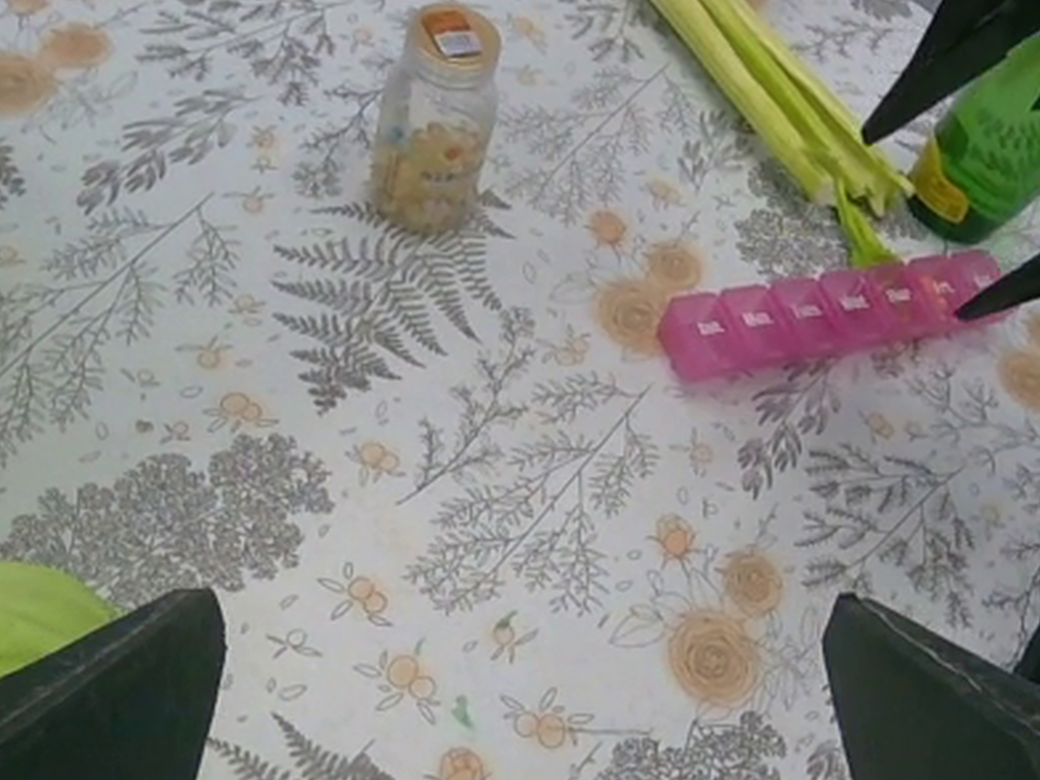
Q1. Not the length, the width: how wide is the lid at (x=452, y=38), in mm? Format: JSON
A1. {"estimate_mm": 37}

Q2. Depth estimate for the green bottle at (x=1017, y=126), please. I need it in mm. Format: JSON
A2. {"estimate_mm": 517}

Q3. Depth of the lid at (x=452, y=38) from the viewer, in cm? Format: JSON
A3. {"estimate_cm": 42.3}

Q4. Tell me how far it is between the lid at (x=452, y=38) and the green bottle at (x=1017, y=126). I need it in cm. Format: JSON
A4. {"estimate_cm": 29.1}

